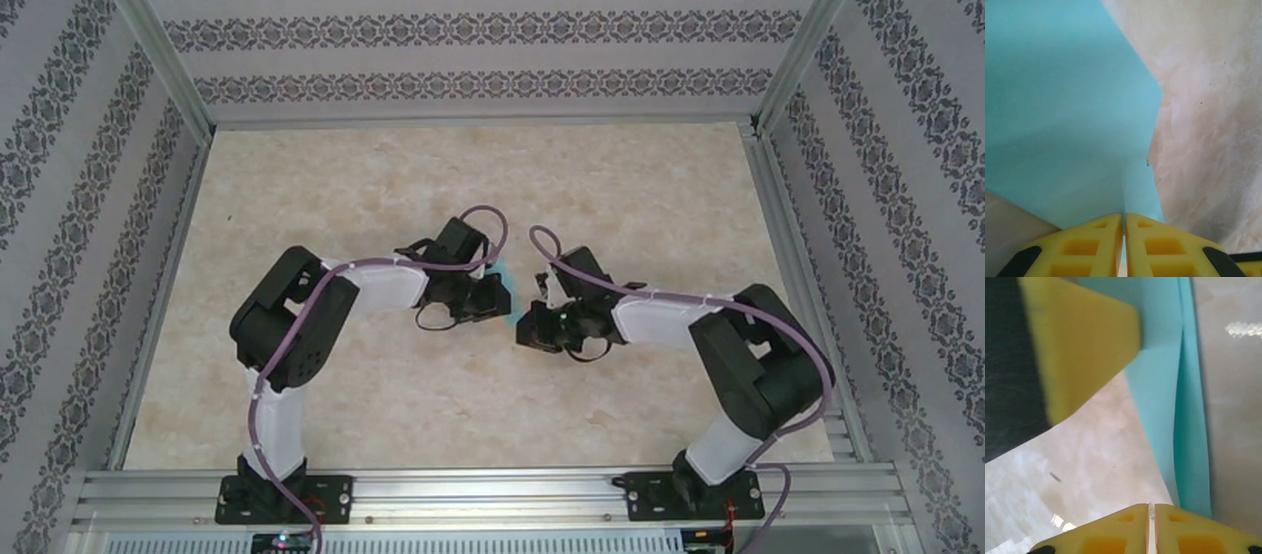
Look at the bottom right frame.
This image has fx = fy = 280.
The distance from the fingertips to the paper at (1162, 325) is 62 millimetres.
